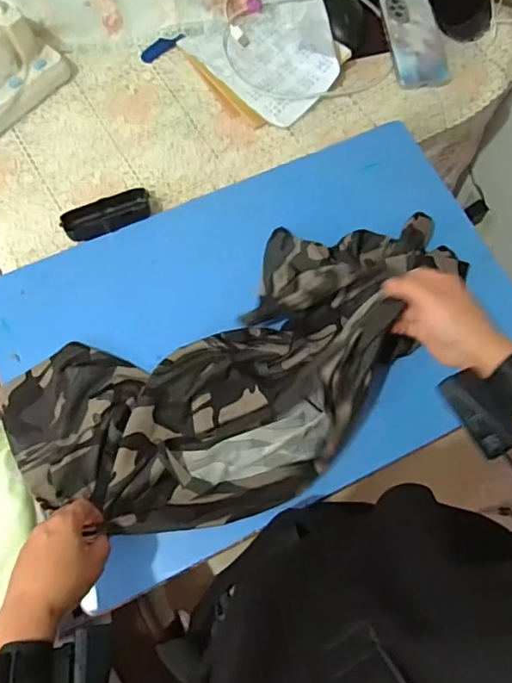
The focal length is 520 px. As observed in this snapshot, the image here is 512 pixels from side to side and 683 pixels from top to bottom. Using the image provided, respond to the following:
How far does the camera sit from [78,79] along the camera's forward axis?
2.500 feet

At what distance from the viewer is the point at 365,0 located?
2.648ft

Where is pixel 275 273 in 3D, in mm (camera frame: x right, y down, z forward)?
(24, -81, 628)

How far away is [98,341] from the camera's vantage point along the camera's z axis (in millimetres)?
627

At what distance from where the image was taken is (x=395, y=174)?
0.682m

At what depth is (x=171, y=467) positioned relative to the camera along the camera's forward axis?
544mm

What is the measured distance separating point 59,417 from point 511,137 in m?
0.889

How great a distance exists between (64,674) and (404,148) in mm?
690

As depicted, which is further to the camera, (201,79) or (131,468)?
(201,79)

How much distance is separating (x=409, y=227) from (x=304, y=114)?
0.791ft

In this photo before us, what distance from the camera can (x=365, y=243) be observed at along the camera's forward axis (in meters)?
0.648

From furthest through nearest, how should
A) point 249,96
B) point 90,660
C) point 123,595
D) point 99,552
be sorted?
point 249,96, point 123,595, point 99,552, point 90,660

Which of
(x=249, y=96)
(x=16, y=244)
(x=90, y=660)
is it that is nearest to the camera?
(x=90, y=660)

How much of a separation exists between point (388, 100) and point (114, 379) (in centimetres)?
55.2

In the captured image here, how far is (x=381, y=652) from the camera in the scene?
0.189m

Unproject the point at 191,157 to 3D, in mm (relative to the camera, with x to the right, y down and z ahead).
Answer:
(-88, -251, 726)

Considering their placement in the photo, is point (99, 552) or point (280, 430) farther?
point (280, 430)

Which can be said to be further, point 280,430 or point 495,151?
point 495,151

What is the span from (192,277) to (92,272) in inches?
4.91

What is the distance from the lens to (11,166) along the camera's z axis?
718mm

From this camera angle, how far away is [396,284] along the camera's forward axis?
1.613 feet

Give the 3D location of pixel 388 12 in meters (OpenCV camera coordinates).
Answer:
(0.200, -0.496, 0.802)

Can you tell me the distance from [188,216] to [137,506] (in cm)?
37.5
